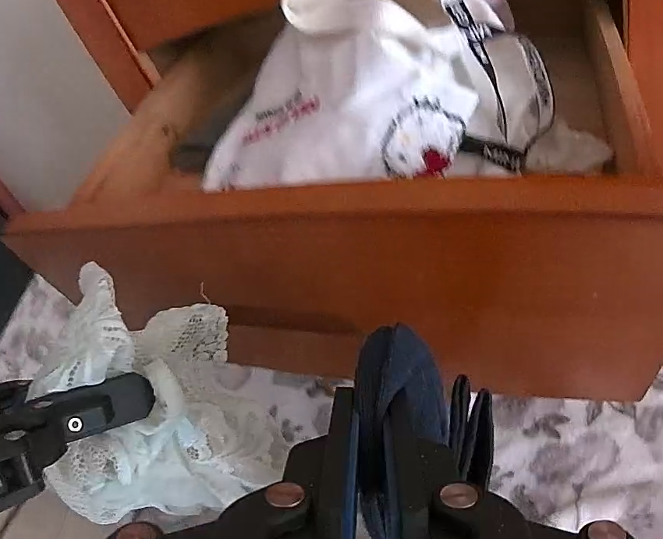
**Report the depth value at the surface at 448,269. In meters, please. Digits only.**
0.167

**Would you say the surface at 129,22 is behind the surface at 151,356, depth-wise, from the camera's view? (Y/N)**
Y

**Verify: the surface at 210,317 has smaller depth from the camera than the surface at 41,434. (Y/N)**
N

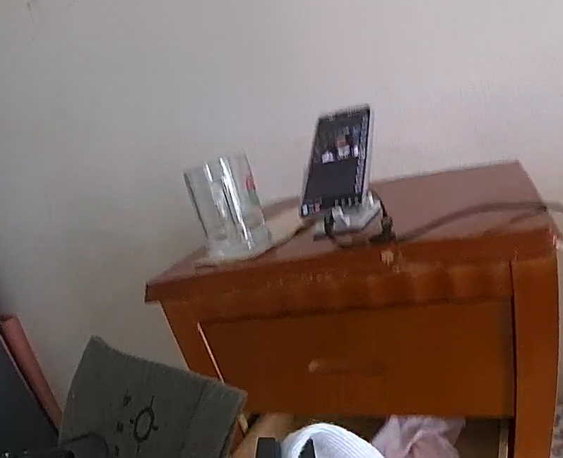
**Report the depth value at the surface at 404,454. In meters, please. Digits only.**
0.475

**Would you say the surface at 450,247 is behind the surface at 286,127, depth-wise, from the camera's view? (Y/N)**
N

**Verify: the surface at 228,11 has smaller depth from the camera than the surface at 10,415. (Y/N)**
Y

